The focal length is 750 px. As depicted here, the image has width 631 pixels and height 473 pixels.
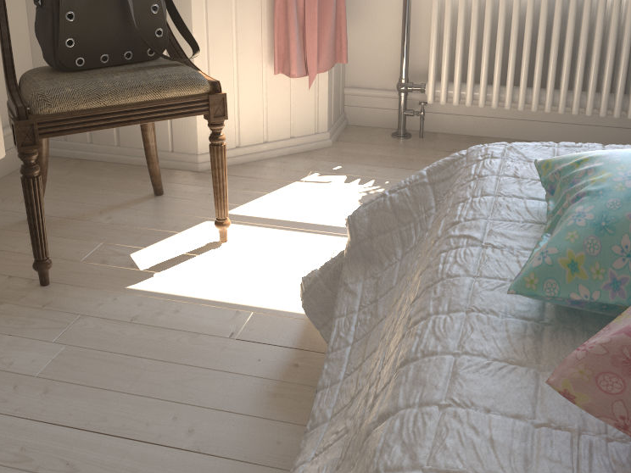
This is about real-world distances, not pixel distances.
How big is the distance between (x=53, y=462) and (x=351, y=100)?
6.50 ft

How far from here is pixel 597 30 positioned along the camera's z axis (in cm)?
250

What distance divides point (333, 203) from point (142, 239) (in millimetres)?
590

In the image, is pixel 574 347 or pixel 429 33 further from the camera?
pixel 429 33

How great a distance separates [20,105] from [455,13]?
169cm

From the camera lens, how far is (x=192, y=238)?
2.10m

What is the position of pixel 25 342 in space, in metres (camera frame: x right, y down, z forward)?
(-0.62, 0.22, 1.66)

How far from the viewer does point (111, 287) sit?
1865 mm

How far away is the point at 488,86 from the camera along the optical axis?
2.73 m

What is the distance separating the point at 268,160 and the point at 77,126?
0.98 meters

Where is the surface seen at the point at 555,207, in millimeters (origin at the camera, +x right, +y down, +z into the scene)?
(294, -36, 912)

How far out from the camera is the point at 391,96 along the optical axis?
9.63 feet

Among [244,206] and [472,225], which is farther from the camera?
[244,206]

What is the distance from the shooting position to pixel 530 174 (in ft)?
3.85

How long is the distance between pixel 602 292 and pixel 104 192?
190cm

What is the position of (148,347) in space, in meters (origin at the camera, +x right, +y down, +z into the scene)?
(-0.35, 0.23, 1.64)

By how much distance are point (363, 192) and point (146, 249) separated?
724 mm

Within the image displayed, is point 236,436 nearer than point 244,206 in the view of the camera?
Yes

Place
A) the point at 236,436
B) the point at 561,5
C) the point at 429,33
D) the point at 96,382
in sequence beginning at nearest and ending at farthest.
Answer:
1. the point at 236,436
2. the point at 96,382
3. the point at 561,5
4. the point at 429,33

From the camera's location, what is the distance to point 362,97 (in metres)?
2.98

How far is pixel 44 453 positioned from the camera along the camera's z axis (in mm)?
1365

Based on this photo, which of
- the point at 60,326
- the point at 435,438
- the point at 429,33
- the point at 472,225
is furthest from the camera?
the point at 429,33

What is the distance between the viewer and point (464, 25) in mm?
2609
